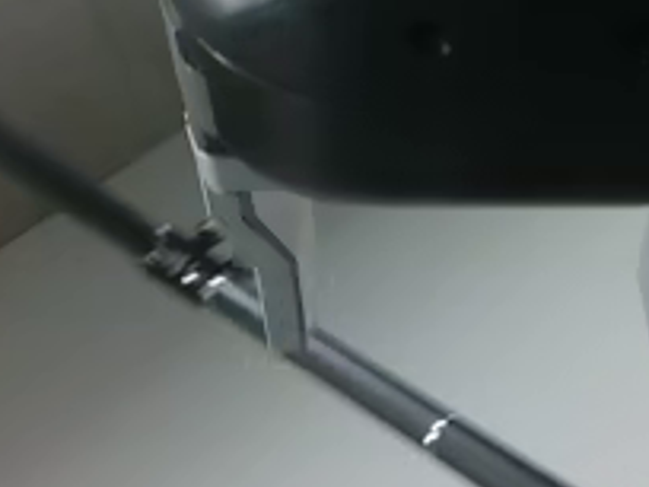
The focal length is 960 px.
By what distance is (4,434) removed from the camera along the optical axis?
5.884ft

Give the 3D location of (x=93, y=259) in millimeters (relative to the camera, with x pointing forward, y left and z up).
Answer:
(2184, 505, -36)

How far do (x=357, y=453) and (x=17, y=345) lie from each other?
875 mm

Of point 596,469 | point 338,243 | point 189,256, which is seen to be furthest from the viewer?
point 338,243

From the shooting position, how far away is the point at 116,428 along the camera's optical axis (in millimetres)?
1701

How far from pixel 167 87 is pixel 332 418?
127.3cm

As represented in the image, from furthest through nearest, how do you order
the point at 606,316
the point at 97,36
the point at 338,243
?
the point at 97,36
the point at 338,243
the point at 606,316

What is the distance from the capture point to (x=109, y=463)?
1.63 m

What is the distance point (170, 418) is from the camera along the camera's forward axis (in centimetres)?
166.7

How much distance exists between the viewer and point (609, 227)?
66.51 inches

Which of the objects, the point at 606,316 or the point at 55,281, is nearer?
the point at 606,316

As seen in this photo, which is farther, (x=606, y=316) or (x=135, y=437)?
(x=135, y=437)

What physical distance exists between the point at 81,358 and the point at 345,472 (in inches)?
27.17

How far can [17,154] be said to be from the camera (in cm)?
65.3

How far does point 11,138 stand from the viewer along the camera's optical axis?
25.45 inches

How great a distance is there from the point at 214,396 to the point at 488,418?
0.50 meters

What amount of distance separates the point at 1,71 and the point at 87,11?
244mm

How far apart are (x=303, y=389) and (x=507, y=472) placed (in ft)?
3.61

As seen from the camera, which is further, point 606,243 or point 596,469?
point 606,243

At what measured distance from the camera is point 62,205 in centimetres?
69.4

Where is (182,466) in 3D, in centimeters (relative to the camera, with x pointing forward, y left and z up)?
(156.7, 22.6, -35.8)

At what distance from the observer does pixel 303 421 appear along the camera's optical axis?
154.9cm

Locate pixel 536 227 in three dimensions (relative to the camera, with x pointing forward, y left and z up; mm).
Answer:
(1761, -391, 30)
